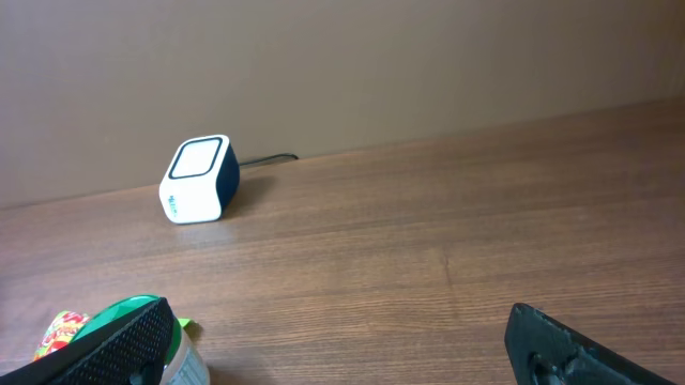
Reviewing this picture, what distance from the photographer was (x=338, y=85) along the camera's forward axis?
1.850 feet

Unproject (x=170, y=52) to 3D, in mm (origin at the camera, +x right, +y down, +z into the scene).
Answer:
(-267, -219, 547)

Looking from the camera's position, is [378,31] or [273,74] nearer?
[378,31]

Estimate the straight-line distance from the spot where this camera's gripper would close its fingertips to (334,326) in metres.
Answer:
0.22

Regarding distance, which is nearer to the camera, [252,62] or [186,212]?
[186,212]

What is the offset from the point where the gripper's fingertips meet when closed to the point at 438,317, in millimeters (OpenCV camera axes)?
(82, 69, 191)

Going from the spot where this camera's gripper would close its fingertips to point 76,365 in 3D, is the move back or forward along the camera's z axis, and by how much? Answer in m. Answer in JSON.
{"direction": "back", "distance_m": 0.033}

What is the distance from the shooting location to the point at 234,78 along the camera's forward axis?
565mm

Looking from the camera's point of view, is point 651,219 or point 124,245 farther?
point 124,245

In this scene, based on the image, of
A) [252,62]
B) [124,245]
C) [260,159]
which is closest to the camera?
[124,245]

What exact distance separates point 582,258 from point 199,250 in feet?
1.37

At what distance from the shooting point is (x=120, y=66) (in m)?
0.56

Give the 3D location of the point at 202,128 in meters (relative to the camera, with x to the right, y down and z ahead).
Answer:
(-0.241, -0.110, 0.611)

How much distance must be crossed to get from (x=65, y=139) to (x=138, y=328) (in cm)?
72.5

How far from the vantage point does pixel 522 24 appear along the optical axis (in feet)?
1.67

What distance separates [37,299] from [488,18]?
2.314 ft

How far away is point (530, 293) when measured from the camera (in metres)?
0.29

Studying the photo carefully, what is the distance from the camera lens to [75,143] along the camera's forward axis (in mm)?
634

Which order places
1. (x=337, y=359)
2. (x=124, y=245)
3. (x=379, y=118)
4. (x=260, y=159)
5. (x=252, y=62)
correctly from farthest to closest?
(x=260, y=159)
(x=379, y=118)
(x=252, y=62)
(x=124, y=245)
(x=337, y=359)

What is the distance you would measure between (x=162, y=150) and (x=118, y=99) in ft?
0.35

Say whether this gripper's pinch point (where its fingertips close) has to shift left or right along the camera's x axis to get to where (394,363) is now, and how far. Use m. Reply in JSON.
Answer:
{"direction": "right", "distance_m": 0.041}

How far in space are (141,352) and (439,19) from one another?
0.55m

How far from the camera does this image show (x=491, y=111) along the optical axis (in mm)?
576

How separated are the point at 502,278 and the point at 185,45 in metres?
0.55

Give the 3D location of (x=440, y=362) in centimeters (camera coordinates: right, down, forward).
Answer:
(7.4, 12.5, 25.2)

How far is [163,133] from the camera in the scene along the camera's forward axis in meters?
0.62

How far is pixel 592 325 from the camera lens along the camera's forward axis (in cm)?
25.3
